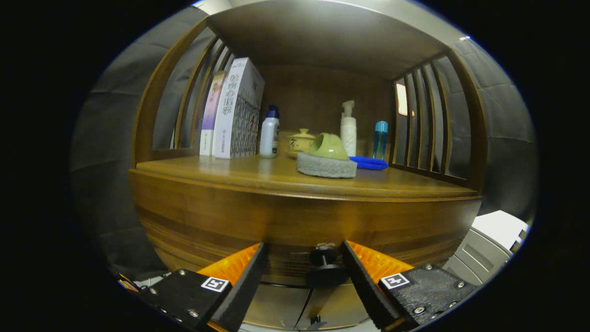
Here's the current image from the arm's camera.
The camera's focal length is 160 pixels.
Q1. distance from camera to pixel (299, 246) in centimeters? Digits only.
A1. 13.5

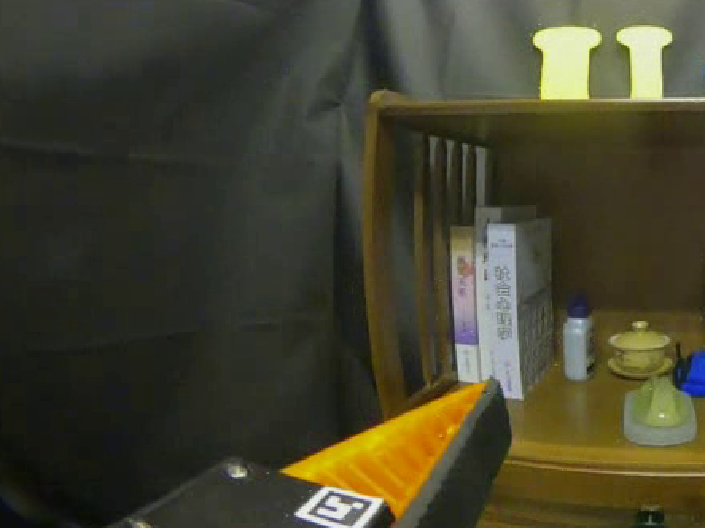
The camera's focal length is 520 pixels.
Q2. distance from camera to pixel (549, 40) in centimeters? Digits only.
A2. 106.2

